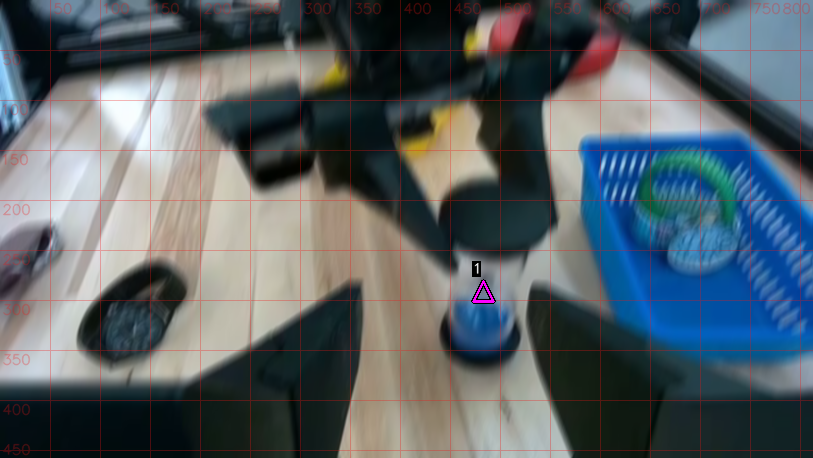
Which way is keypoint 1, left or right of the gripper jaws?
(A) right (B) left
A
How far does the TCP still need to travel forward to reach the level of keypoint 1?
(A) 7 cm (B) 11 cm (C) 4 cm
A
